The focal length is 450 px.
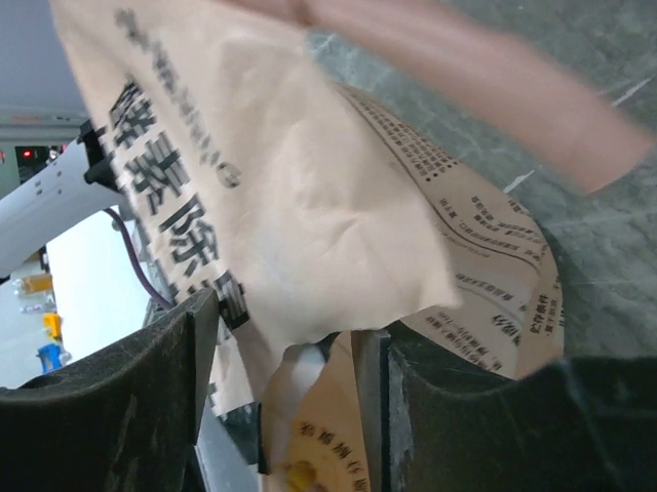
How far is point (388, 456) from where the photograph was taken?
90mm

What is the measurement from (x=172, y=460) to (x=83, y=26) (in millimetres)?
155

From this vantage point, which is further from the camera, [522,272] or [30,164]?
[30,164]

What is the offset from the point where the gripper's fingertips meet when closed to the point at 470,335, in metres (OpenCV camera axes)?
(0.065, 0.014, 0.012)

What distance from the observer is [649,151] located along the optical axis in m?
0.186

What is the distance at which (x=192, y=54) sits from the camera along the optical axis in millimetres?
136

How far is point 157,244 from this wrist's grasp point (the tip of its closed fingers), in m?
0.050

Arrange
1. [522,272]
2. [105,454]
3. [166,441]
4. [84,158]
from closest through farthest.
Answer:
[105,454] < [166,441] < [522,272] < [84,158]

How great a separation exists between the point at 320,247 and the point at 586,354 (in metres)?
0.166

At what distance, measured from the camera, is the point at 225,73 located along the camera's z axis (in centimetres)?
12.8

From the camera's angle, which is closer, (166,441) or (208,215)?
(166,441)

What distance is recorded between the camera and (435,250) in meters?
0.109

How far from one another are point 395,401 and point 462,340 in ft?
0.269

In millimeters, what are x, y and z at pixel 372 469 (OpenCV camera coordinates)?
(10, 54, 108)

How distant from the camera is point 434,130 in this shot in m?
0.273

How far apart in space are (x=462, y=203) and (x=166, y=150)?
0.398ft

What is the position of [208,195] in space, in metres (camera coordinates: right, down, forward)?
(-0.038, -0.016, 0.140)

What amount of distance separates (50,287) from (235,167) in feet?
9.923

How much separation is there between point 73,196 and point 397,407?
42.5 cm

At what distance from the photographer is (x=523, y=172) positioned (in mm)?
231

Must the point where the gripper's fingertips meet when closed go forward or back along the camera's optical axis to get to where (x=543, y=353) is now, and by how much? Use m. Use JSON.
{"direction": "forward", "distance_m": 0.048}

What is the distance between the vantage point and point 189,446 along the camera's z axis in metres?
0.112

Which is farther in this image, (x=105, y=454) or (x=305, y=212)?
(x=305, y=212)

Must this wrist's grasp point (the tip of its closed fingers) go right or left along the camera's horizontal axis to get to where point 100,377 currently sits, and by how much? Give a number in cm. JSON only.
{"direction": "left", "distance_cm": 2.3}

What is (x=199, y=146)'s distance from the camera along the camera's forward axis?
0.138 meters

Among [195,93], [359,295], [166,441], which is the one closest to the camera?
[166,441]

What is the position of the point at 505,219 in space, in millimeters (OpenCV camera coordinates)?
(79, -12, 204)
